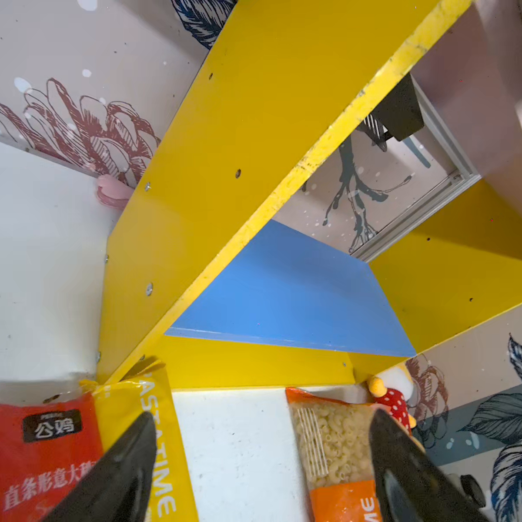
Prompt: What move in the gripper's own frame would carry the fingertips to the red spaghetti pack at (41,450) in inches?
Response: left by 6.3, down by 5.0, forward by 2.8

Prompt: How far left/right must the TCP travel to sit in line with the yellow pack at (139,394) in inches?
Response: left by 4.8

Prompt: In the direction the fingers point, how far is the yellow pack at (139,394) ahead of the jaws in inches?
Response: 5.9

